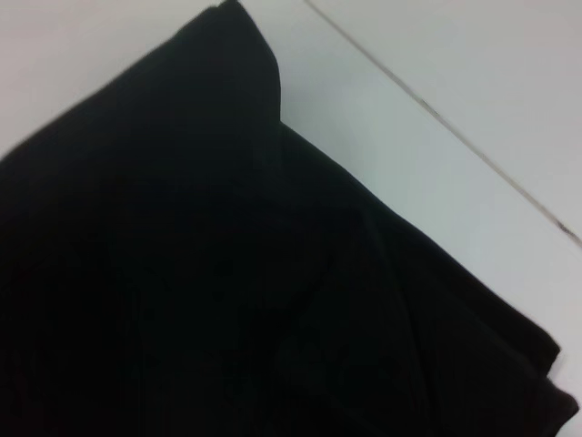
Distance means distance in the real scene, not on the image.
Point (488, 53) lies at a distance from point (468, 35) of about 2.0 centimetres.
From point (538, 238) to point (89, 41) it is 27.8 centimetres.
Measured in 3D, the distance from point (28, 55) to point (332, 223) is 19.0 centimetres.
